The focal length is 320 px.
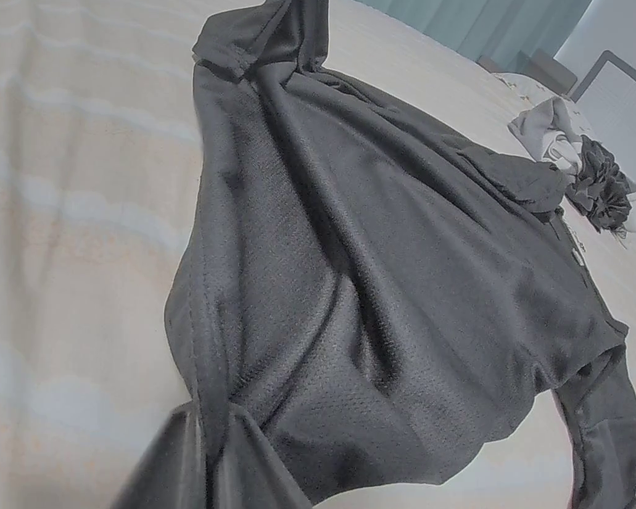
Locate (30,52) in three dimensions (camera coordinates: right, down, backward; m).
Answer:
(-0.195, -0.153, -0.142)

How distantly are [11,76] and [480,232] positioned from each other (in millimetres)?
334

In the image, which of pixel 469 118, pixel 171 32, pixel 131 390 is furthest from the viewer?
pixel 469 118

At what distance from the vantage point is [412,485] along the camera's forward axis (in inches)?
4.40

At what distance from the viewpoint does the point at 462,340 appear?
165mm

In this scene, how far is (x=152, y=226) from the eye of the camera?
11.9 centimetres

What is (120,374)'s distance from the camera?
0.274 feet

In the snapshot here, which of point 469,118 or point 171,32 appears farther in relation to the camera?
point 469,118

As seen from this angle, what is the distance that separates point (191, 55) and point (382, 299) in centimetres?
23.9

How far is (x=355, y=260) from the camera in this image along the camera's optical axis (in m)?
0.141

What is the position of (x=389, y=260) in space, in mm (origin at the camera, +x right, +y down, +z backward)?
(37, 3, -171)

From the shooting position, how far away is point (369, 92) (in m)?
0.290

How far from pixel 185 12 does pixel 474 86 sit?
0.735 metres

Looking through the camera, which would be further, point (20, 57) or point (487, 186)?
point (487, 186)

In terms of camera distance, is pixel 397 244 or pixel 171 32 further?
pixel 171 32

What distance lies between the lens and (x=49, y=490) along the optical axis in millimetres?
55

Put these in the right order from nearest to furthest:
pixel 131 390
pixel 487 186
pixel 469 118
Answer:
pixel 131 390
pixel 487 186
pixel 469 118

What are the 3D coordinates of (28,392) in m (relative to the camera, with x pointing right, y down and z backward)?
(-0.082, 0.044, -0.064)

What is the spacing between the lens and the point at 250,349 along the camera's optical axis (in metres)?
0.104

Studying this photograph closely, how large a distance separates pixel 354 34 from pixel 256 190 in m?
0.510

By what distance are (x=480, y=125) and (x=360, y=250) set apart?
1.538ft

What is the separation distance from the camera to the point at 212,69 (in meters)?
0.207

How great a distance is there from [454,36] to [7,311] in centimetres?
191.9
